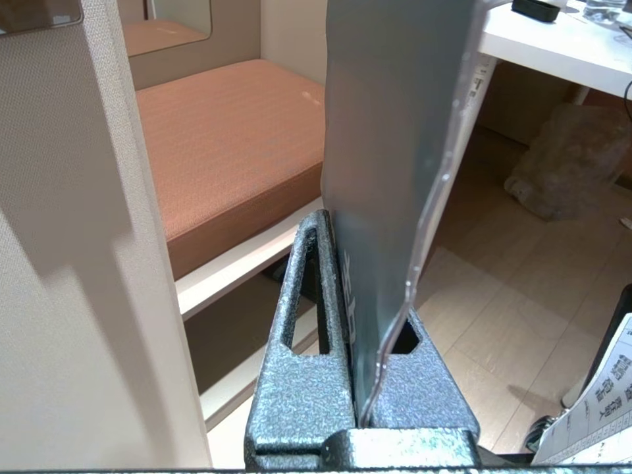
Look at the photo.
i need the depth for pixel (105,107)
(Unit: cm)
28.0 cm.
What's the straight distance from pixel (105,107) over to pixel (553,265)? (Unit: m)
1.475 m.
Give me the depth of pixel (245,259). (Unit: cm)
71.3 cm.
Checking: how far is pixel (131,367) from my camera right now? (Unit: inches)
16.8 in.
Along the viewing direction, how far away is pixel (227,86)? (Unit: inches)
37.9 in.
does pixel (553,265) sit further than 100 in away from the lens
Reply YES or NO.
NO.
